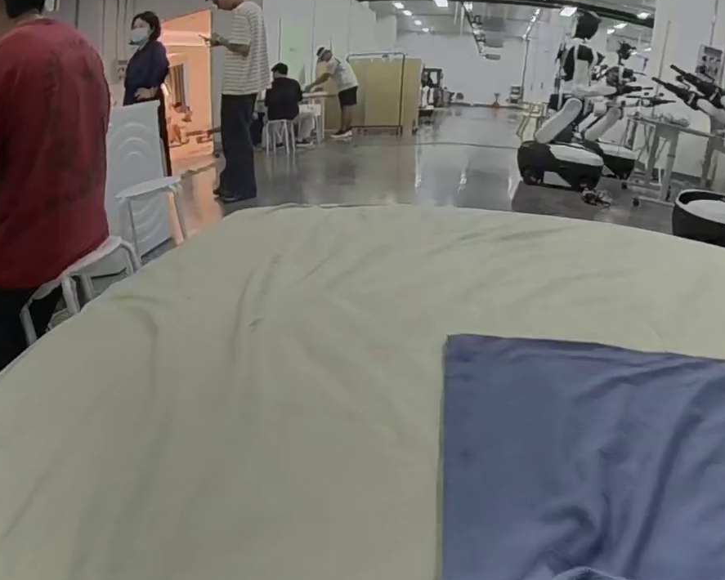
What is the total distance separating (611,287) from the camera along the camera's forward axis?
0.603 meters

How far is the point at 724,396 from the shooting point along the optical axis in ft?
1.151

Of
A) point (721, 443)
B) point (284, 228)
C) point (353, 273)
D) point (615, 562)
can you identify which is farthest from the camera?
point (284, 228)

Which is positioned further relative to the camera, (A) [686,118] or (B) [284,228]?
(A) [686,118]

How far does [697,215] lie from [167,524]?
9.068ft

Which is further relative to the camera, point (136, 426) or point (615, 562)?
point (136, 426)

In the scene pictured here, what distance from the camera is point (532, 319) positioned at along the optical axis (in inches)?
20.26

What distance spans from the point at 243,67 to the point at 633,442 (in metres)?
3.422

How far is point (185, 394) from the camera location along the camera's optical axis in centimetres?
43.8

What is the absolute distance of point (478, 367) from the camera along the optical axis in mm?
425

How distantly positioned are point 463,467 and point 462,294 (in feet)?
1.013

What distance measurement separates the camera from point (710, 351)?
0.431 metres

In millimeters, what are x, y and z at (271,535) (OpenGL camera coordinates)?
(-67, -151, -272)

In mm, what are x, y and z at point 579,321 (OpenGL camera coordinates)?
(252, -30, -506)

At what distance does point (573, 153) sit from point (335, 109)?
16.094ft

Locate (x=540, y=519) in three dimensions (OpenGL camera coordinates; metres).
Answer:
(0.109, -0.144, -0.252)

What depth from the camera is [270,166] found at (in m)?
5.401

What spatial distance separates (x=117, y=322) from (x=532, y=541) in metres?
0.609

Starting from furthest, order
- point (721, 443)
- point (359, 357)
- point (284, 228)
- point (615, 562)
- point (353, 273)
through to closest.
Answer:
point (284, 228) > point (353, 273) > point (359, 357) > point (721, 443) > point (615, 562)

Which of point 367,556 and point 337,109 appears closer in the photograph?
point 367,556

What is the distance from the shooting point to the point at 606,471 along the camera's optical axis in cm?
28.1

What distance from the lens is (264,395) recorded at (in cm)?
41.9

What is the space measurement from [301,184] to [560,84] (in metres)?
2.378
